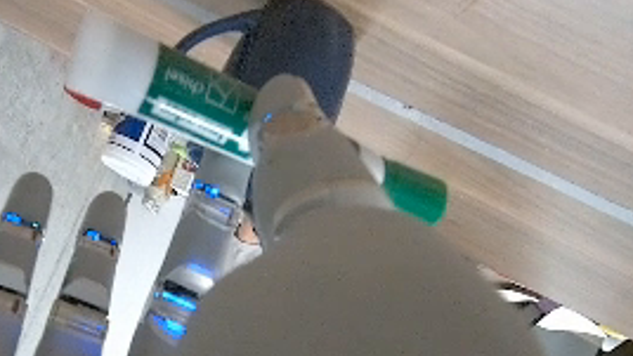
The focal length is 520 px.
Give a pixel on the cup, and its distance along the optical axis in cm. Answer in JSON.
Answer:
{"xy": [291, 38], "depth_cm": 34.2}

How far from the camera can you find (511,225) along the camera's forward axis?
0.563 metres

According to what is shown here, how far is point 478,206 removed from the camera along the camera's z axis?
21.61 inches

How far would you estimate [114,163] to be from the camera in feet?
3.048

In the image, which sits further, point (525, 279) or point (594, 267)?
point (525, 279)

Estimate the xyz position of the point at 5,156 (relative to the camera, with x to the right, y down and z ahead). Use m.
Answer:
(-0.536, -0.048, 0.833)

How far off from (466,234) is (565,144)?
0.247 metres

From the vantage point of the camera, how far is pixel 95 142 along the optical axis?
4.627 ft

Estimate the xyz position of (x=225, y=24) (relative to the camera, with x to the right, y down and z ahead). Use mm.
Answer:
(-57, -85, 336)

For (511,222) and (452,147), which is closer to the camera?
(452,147)

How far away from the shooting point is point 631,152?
385 mm

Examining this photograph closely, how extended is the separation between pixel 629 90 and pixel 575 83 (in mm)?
22

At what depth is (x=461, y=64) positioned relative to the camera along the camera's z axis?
0.364 metres

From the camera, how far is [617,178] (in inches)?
16.45

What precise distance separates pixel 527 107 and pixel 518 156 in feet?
0.221

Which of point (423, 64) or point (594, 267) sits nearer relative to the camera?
point (423, 64)

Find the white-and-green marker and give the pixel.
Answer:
(178, 90)

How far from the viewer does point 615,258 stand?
0.539 meters

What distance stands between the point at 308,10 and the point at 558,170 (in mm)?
208
